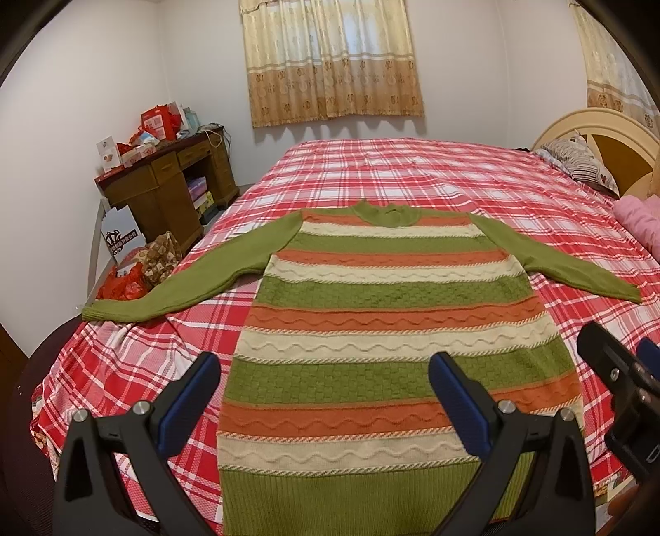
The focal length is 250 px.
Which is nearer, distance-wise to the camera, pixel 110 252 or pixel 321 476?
pixel 321 476

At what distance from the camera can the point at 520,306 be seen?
255 millimetres

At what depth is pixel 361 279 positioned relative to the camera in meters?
0.328

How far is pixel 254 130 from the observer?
6.238 ft

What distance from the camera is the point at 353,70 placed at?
1475 millimetres

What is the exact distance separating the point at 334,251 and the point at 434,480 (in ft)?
1.065

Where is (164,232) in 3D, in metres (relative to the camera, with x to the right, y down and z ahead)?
(-1.006, -0.305, 1.385)

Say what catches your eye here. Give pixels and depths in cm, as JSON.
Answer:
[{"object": "curtain", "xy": [334, 62], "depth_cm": 144.1}, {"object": "plaid bed", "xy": [413, 173], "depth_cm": 66.2}]

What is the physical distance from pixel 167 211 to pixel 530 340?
1710 mm

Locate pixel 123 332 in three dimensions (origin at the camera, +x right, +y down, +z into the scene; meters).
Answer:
(-0.283, 0.074, 0.276)

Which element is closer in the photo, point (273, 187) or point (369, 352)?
point (369, 352)

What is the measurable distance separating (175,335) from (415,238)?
38.5 cm

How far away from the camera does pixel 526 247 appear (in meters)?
0.337

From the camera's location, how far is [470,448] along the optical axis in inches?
2.36

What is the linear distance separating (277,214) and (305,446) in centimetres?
44.1

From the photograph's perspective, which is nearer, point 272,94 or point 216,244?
point 216,244

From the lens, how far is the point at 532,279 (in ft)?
0.959

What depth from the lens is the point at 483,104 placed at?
1.469m
